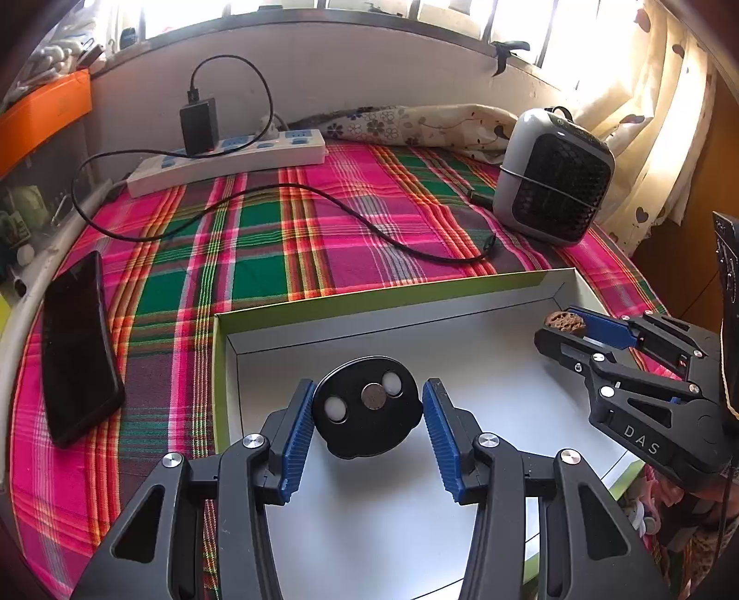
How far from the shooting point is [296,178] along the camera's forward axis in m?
0.268

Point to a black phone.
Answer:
[76, 346]

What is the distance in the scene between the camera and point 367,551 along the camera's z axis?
0.090 m

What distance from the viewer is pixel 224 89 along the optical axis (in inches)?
10.75

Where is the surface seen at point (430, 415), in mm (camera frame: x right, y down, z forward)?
(24, 39, 104)

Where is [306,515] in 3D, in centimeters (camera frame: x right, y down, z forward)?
(-2.7, 8.6, 9.8)

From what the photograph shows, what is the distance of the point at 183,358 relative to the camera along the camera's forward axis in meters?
0.135

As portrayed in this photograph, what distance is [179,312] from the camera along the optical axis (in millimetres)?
152

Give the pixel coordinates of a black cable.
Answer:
[346, 208]

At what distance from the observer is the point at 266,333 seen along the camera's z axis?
13.3 centimetres

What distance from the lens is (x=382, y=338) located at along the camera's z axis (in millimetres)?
158

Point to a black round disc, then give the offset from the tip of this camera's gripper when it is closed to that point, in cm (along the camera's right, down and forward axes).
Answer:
(367, 406), offset (0.0, 0.1, -2.3)

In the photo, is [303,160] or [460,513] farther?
[303,160]

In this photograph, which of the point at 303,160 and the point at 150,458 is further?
the point at 303,160

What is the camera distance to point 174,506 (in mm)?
46

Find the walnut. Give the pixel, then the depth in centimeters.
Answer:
(564, 319), 15.3 centimeters

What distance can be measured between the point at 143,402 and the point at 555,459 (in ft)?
0.614

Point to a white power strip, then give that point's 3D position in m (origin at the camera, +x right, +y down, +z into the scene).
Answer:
[231,157], at (-0.154, -0.175, 0.256)

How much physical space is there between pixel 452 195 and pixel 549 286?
15.9 centimetres

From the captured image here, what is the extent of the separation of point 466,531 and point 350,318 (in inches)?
4.80

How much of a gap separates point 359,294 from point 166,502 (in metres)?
0.114
